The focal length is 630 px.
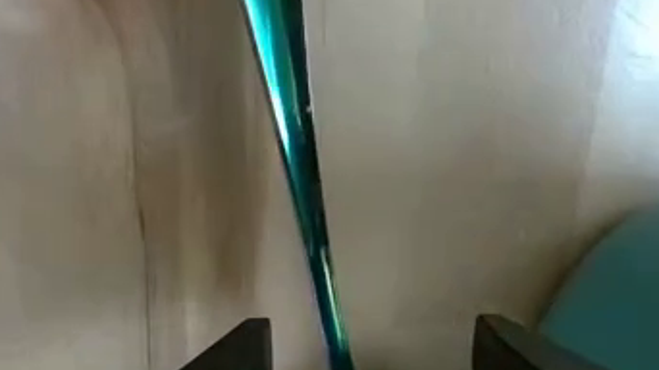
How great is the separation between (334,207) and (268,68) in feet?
0.107

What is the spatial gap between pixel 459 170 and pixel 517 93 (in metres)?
0.019

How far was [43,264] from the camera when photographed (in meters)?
0.106

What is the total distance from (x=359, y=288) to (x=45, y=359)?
61 millimetres

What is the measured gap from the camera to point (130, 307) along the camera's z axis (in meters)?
0.113

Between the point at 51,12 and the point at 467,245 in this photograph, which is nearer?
the point at 51,12

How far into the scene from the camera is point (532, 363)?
0.088m

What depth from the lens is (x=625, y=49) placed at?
5.28 inches

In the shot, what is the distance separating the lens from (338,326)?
11.9 centimetres

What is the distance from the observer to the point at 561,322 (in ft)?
0.438

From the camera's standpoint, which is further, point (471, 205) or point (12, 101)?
point (471, 205)

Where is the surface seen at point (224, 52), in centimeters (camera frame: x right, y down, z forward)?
(-1.7, -2.2, 10.7)

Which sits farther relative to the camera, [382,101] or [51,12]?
[382,101]

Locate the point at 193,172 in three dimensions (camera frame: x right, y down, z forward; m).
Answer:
(-0.024, -0.002, 0.111)

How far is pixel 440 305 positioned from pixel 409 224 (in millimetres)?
21

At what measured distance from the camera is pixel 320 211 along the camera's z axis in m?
0.110

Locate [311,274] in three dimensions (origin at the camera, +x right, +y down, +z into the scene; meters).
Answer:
(-0.003, 0.017, 0.115)

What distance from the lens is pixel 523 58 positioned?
127 millimetres

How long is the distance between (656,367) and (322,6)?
84 mm

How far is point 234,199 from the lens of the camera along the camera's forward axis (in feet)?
0.375
